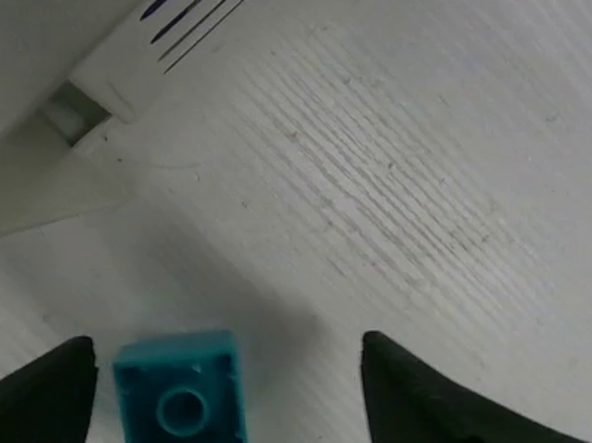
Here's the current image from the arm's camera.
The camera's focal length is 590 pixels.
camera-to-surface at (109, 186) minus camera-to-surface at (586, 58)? -2.7 centimetres.
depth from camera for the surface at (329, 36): 16.9 centimetres.
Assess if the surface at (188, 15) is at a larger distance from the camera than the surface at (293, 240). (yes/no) No.
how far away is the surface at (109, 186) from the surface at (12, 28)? 12.3 centimetres.
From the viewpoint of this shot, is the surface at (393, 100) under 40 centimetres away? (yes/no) Yes.
